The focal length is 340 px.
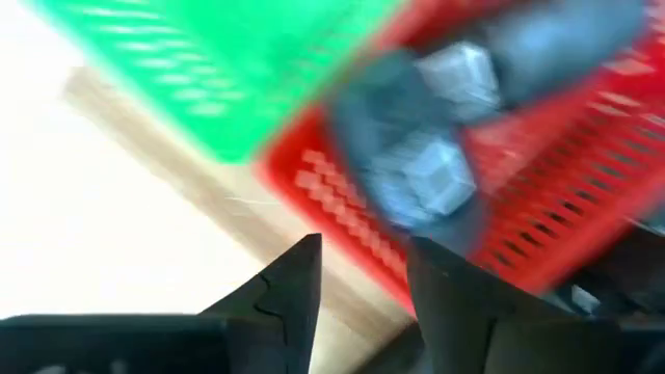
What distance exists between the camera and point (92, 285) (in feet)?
0.589

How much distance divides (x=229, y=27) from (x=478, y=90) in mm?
106

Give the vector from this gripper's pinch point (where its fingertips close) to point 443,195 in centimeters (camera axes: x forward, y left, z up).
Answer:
(0.3, -2.6, 1.6)

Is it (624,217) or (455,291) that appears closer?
(455,291)

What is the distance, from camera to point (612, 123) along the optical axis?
0.146m

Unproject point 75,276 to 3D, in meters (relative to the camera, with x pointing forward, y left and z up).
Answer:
(0.177, 0.136, -0.047)

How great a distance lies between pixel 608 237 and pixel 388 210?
11.2 centimetres

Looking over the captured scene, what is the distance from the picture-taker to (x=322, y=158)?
0.116 m

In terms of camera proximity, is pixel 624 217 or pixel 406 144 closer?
pixel 406 144

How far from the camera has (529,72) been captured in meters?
0.119

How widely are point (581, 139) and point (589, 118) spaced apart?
10 mm

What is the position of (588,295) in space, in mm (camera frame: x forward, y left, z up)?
(149, -115, -48)

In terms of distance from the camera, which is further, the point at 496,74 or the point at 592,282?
the point at 592,282

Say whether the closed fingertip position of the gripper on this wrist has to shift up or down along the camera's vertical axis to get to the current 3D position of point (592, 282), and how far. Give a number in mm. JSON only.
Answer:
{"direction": "down", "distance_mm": 22}

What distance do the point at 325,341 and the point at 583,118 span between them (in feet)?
0.591

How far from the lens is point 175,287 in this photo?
184 mm

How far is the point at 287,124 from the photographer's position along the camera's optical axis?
10.4 centimetres

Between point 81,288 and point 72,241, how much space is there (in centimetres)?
2.8

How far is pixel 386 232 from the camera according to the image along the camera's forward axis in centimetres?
12.4

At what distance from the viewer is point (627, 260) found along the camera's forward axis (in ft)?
0.450

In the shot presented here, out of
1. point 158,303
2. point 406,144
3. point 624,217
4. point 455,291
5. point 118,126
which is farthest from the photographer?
point 158,303

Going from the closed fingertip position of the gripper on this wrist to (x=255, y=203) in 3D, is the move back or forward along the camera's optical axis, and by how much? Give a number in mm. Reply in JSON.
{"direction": "forward", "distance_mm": 64}

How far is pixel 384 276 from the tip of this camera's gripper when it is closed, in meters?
0.022

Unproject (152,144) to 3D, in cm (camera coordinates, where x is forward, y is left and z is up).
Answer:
(15.9, 8.5, 2.1)

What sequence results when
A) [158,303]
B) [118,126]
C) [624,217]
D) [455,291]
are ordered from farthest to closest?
[158,303]
[118,126]
[624,217]
[455,291]

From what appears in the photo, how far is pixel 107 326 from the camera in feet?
0.116
